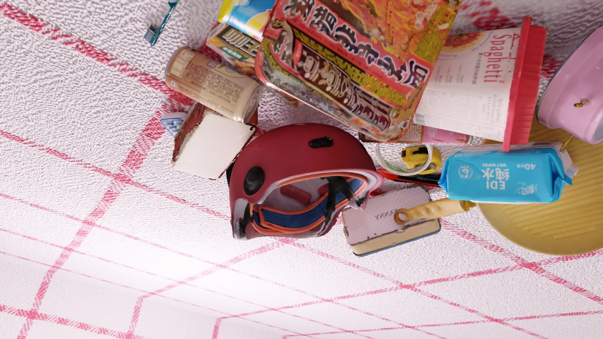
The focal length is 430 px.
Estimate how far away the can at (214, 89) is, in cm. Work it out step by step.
Edges: (168, 61), (258, 106)
Real span ≈ 13.0 cm
Span in the image = √((258 − 168)² + (106 − 61)²) = 101 px
Distance = focal length × real span ÷ span in the image = 430 × 13.0 ÷ 101 = 55.3 cm
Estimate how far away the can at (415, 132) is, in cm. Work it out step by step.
Edges: (358, 132), (472, 137)
Real span ≈ 15.4 cm
Span in the image = √((472 − 358)² + (137 − 132)²) = 114 px
Distance = focal length × real span ÷ span in the image = 430 × 15.4 ÷ 114 = 58.1 cm
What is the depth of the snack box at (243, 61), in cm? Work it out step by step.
Edges: (207, 37), (300, 102)
Real span ≈ 14.4 cm
Span in the image = √((300 − 207)² + (102 − 37)²) = 113 px
Distance = focal length × real span ÷ span in the image = 430 × 14.4 ÷ 113 = 54.8 cm
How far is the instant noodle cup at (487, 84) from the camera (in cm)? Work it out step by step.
Edges: (529, 17), (491, 140)
Real span ≈ 14.1 cm
Span in the image = √((529 − 491)² + (140 − 17)²) = 129 px
Distance = focal length × real span ÷ span in the image = 430 × 14.1 ÷ 129 = 47.0 cm
